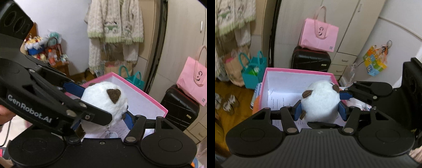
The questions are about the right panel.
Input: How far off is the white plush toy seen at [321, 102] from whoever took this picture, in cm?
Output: 13.5 cm.
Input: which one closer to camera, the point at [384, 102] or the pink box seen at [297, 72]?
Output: The point at [384, 102].
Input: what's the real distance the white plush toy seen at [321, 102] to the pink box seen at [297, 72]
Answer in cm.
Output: 16.0 cm.
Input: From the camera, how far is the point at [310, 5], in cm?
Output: 65.1 cm.
